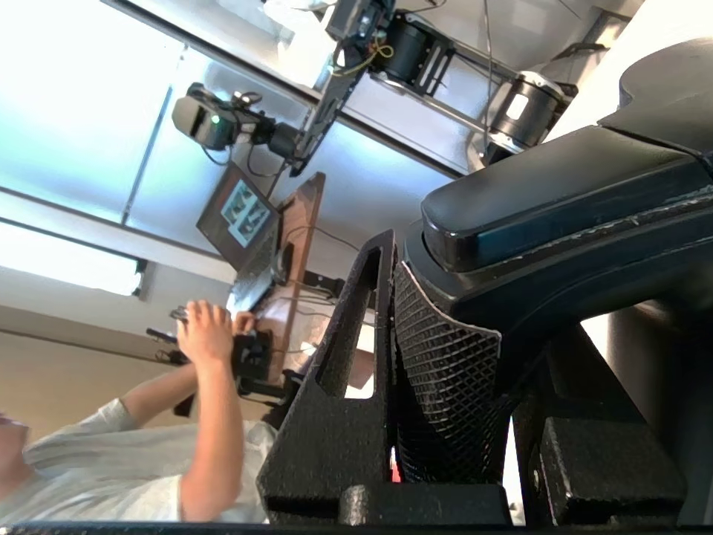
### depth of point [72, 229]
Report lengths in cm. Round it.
I'd say 167 cm.

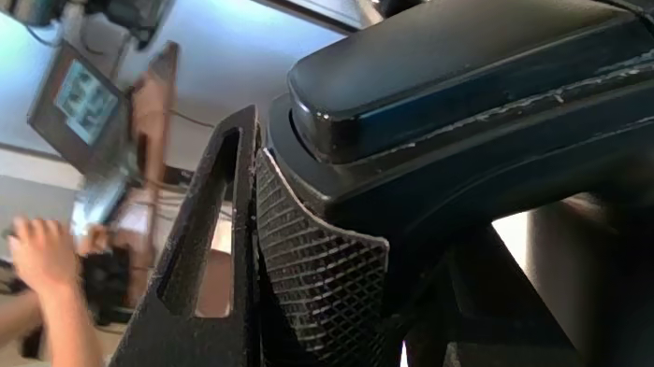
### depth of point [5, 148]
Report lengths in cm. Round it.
I'd say 160 cm.

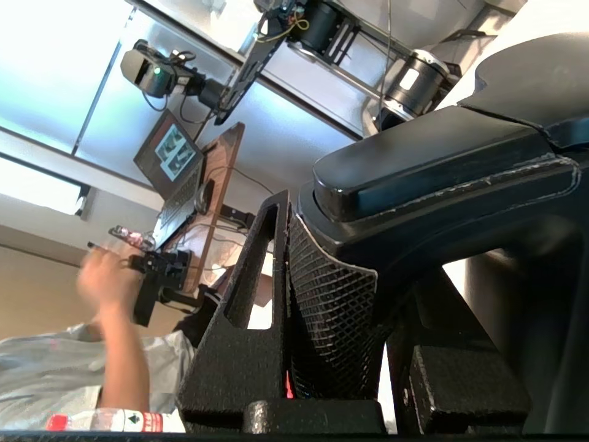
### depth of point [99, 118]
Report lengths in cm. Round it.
I'd say 148 cm.

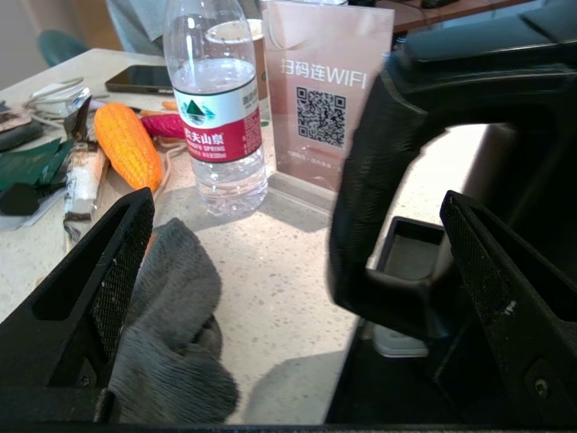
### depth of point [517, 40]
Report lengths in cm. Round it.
I'd say 12 cm.

